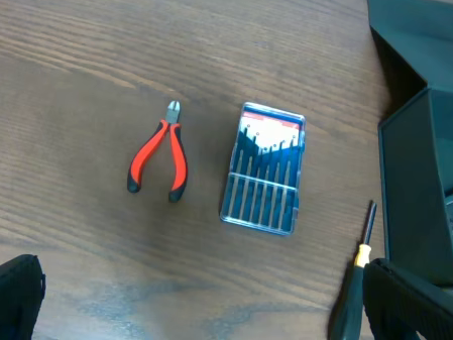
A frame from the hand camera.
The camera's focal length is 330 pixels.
If a perception system reported the black-handled screwdriver at x=353, y=296's side relative to the gripper in the camera view with left and right swapped by a bug, which side would it report, left or right?
Left.
If the black-handled screwdriver at x=353, y=296 tows the pliers at x=168, y=124 behind it, which way is the pair heading in the image, right or left?
Right.
Once the picture is rotated 180 degrees, which would have the smaller top-origin y pixel value, the black-handled screwdriver at x=353, y=296 or the pliers at x=168, y=124?
The black-handled screwdriver.
